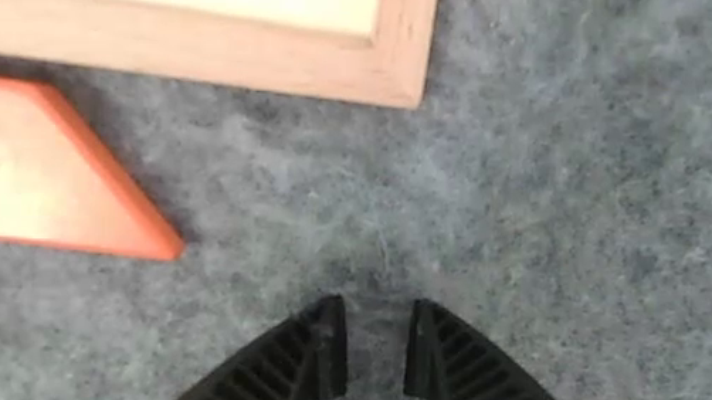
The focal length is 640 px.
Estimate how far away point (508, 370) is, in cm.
10.5
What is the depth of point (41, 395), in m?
0.116
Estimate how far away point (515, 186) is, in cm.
12.3
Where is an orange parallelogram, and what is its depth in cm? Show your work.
Pixel: (23, 173)
Edges: (46, 244), (64, 98)
Span in pixels = √((64 - 46)² + (244 - 98)²) = 147 px
Real span ≈ 2.4 cm
Distance from the camera = focal length · real span / span in pixels = 640 · 2.4 / 147 = 10.4 cm
